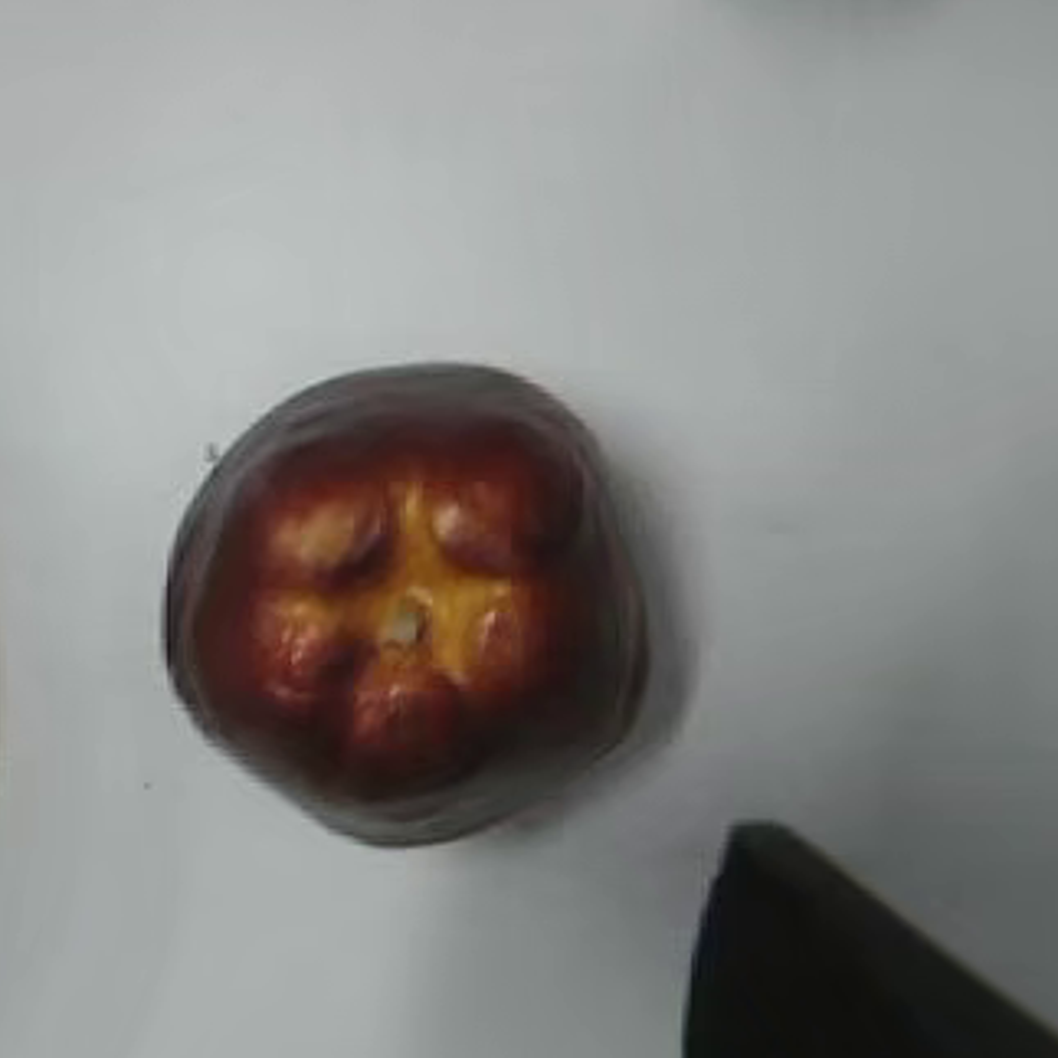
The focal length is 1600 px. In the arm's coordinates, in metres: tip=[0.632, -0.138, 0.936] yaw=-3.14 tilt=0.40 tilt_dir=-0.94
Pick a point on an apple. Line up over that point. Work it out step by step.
Apple: at (401, 601)
Spot straight below the gripper: (431, 775)
Error right in the picture ≈ -0.003 m
Error up in the picture ≈ 0.022 m
Picture right, in the arm's axes = (cos(yaw), sin(yaw)) = (cos(-3.14), sin(-3.14)) = (-1.000, -0.002)
Picture up, in the arm's axes = (-sin(yaw), cos(yaw)) = (0.002, -1.000)
Move = error right × picture right + error up × picture up = -0.003 × (-1.000, -0.002) + 0.022 × (0.002, -1.000) = (0.003, -0.022) m
Target = tip + move = (0.632, -0.138) + (0.003, -0.022) = (0.635, -0.160) m
Distance to move = √(0.003² + (-0.022)²) = 0.022 m
Lined up already (within 0.02 m)? 0.022 ≥ 0.02, so no
